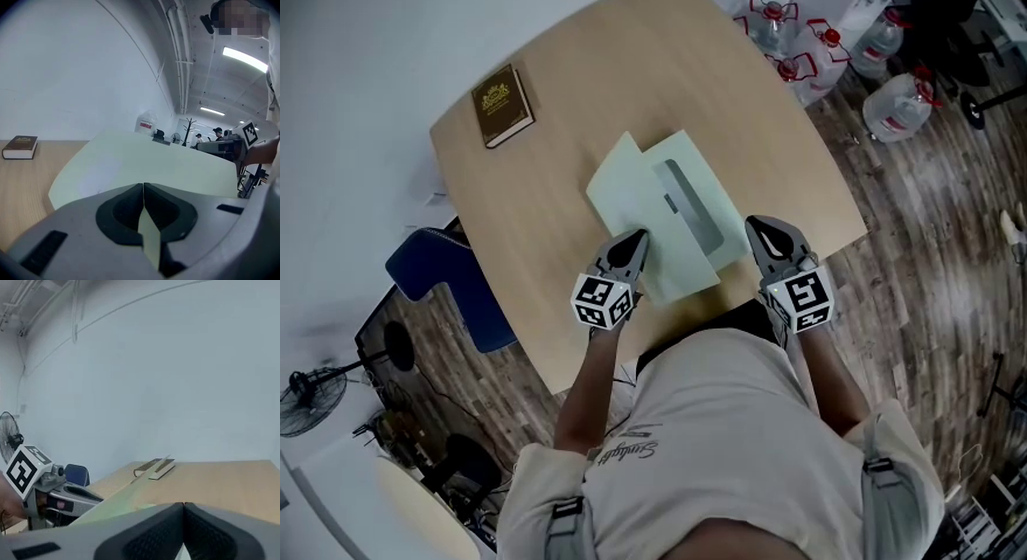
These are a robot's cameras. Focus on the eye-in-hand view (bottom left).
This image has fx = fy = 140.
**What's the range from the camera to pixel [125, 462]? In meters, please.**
1.193 m

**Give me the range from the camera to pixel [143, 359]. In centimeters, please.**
107.3 cm

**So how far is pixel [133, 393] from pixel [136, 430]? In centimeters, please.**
28.8 cm

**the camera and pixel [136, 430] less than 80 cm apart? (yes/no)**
no

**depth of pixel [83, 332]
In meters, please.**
1.481 m

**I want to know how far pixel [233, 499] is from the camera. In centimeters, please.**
36.6 cm

